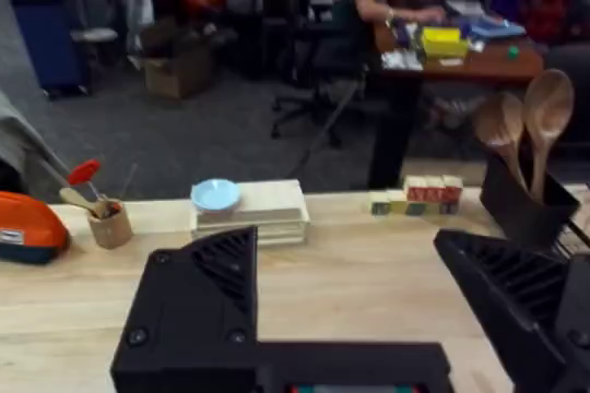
[request] Measure the width of the light blue dish from the image. No need to be exact. Say it as you would aloud.
[reply] eight centimetres
[request] How far back from the lens is the wooden utensil holder at pixel (532, 222)? No need to be exact. Say it as you would aloud.
[reply] fifty-five centimetres
